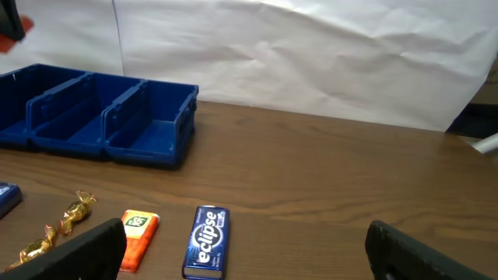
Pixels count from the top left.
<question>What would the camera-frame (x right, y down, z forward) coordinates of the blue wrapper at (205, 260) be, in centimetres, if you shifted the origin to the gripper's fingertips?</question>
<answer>[-4.0, 7.9, 13.6]</answer>
